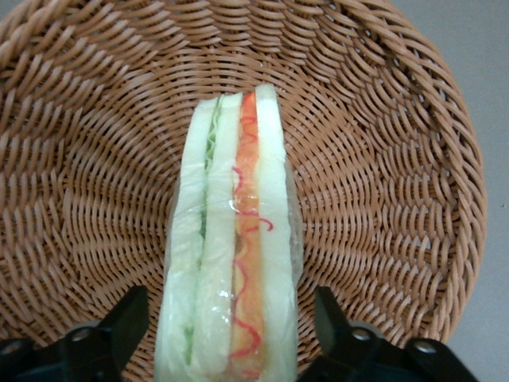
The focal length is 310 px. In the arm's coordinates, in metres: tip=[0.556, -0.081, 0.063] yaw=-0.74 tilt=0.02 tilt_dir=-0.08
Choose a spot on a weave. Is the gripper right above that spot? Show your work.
Weave: at (382, 159)
Going straight down, the gripper lands at: (237, 261)
Offset right in the image ~ 0.095 m
Offset up in the image ~ 0.068 m
Image right, in the arm's axes = (cos(yaw), sin(yaw)) = (cos(-0.74), sin(-0.74)) = (0.738, -0.674)
Image up, in the arm's axes = (-sin(yaw), cos(yaw)) = (0.674, 0.738)
Move = offset right * image right + offset up * image up = 0.095 * (0.738, -0.674) + 0.068 * (0.674, 0.738) = (0.116, -0.014) m
Goal = tip + move = (0.556, -0.081) + (0.116, -0.014) = (0.672, -0.095) m
Length of the move = sqrt(0.116**2 + (-0.014)**2) = 0.117 m
Lined up (within 0.02 m)? 0.117 >= 0.02, so no
